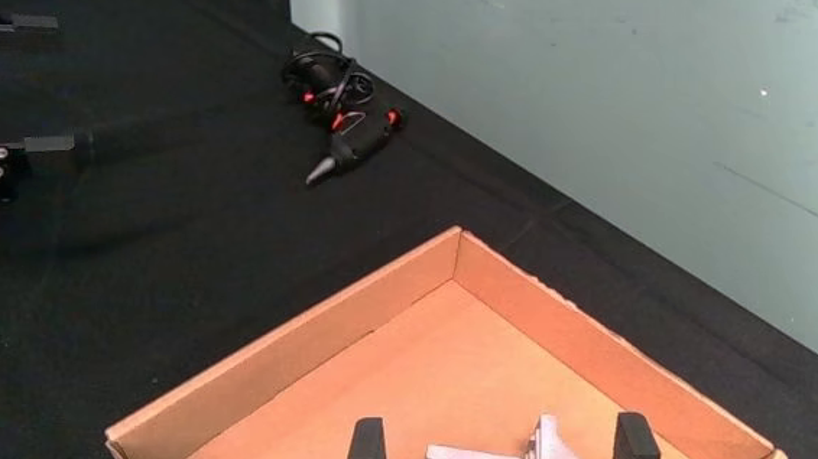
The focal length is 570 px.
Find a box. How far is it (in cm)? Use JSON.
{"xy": [450, 344], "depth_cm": 31.5}
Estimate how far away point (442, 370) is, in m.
0.302
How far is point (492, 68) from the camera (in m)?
0.811
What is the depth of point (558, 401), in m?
0.298
